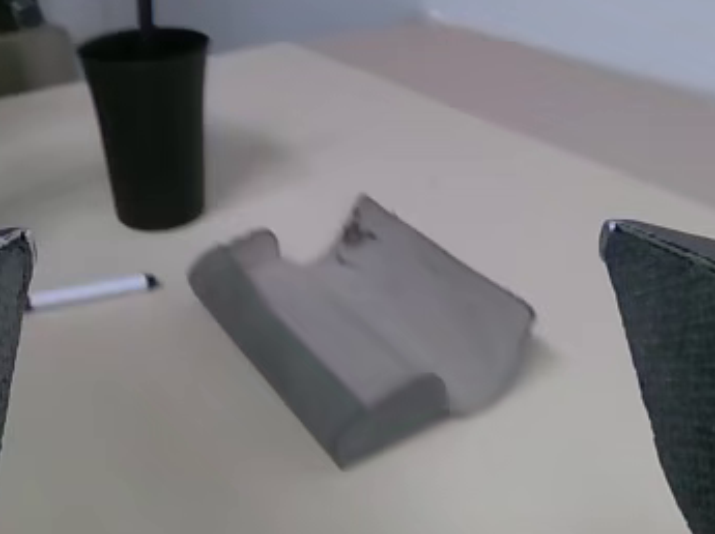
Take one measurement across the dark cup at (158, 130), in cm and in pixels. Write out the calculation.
True span ≈ 6.3 cm
Edge pixels: (100, 130), (202, 130)
Apparent span = 202 - 100 = 102 px
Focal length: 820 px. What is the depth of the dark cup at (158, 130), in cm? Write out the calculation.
Distance from the camera = focal length * true span / apparent span = 820 * 6.3 / 102 = 50.6 cm
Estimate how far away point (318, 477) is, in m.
0.34
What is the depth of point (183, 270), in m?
0.49
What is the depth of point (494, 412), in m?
0.36
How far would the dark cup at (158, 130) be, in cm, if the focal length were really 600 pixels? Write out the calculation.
Distance from the camera = focal length * true span / apparent span = 600 * 6.3 / 102 = 37.1 cm
